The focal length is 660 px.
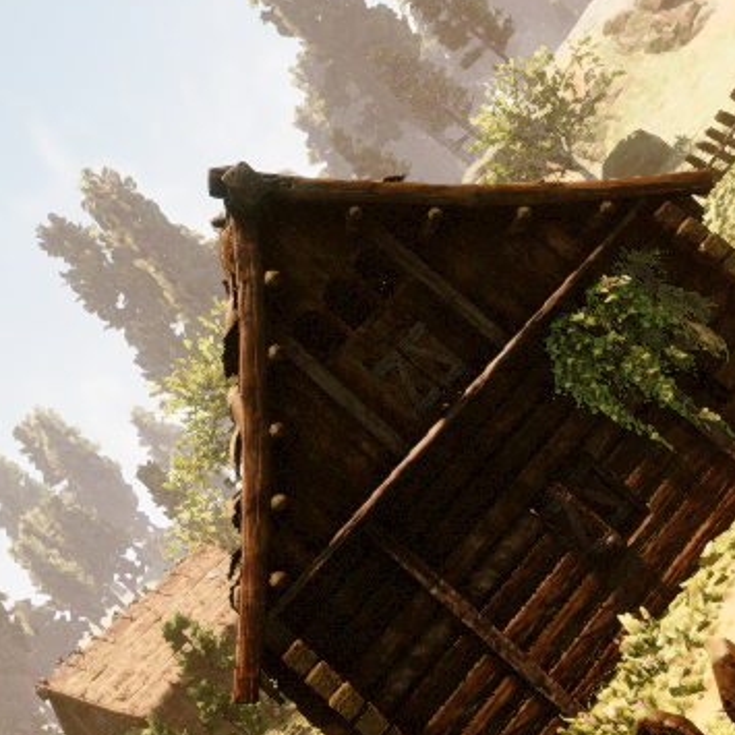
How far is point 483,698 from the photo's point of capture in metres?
7.54

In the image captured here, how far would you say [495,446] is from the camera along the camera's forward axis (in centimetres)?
858

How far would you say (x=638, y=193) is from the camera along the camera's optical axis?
32.0ft

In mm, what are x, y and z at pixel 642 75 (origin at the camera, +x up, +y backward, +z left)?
(19230, -50014, -18523)

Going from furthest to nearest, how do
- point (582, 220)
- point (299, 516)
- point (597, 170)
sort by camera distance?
point (597, 170) > point (582, 220) > point (299, 516)

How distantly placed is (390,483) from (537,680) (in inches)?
116

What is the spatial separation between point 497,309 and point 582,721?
213 inches

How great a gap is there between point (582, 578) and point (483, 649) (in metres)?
1.57

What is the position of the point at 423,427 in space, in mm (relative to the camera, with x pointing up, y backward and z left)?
(-857, -8896, -730)

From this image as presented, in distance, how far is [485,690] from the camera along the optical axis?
757 cm

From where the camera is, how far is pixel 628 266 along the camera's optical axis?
31.4ft

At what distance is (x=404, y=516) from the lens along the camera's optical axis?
8.14m

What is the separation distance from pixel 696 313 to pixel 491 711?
5961 millimetres

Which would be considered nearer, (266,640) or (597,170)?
(266,640)

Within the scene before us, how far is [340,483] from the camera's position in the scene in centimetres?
850

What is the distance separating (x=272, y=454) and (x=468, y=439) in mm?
2554

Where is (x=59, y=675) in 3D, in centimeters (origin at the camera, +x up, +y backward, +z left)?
(-1434, -2815, 1435)

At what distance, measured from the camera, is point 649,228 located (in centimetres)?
988

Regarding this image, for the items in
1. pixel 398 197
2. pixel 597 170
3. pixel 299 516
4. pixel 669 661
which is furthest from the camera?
pixel 597 170

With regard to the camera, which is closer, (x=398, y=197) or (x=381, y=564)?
(x=381, y=564)

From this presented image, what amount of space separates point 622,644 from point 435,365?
425 centimetres

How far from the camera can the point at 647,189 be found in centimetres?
980

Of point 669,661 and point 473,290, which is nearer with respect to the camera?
point 669,661
